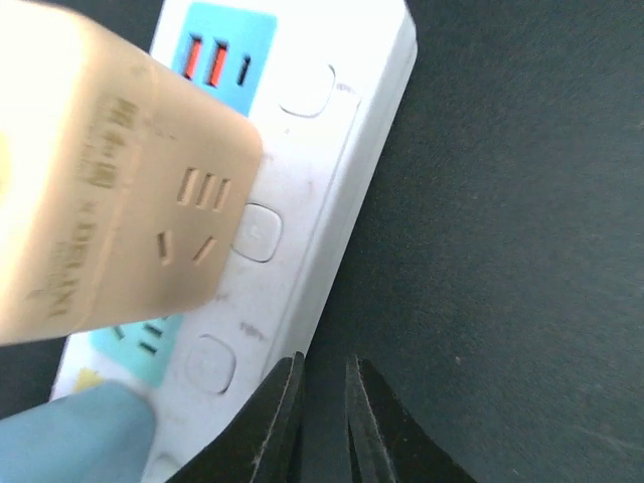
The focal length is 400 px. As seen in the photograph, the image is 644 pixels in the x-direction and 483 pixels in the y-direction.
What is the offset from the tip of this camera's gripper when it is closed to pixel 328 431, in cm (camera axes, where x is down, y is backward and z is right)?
(3.2, -4.1, 0.1)

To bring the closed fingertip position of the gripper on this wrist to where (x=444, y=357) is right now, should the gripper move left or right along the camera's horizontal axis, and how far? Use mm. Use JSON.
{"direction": "right", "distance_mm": 37}

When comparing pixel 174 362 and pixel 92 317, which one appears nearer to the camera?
pixel 92 317

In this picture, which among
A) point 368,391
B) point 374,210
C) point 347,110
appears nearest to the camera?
point 368,391

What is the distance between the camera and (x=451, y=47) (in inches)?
4.81

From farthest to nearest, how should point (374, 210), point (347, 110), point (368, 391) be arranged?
point (374, 210) > point (347, 110) > point (368, 391)

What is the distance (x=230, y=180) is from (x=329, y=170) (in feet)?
0.085

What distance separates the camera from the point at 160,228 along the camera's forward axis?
0.084 meters

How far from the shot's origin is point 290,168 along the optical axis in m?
0.109

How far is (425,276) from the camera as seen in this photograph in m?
0.125

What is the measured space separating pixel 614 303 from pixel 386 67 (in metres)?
0.088

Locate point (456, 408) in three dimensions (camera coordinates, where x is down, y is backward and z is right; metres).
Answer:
(0.050, -0.121, 0.041)

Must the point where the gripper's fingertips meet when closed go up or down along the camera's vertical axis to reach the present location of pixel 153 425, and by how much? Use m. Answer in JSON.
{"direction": "down", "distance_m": 0.024}

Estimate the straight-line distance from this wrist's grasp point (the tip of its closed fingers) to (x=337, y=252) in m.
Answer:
0.041

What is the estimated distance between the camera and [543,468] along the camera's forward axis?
4.41 inches

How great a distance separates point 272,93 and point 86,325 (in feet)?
0.247

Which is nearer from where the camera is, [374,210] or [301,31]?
[301,31]

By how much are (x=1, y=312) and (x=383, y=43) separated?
0.099 metres

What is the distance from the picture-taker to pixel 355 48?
10.3 cm

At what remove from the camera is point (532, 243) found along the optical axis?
0.114m

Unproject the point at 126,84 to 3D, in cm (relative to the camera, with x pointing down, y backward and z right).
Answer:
(-2.7, -6.5, -3.3)

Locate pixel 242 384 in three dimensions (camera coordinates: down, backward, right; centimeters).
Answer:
(4.1, -11.4, -2.3)

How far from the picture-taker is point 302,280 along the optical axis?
10.9 cm

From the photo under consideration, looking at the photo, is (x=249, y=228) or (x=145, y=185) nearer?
(x=145, y=185)

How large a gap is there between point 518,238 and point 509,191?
0.014m

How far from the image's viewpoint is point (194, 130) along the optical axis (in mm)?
83

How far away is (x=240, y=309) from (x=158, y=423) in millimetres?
48
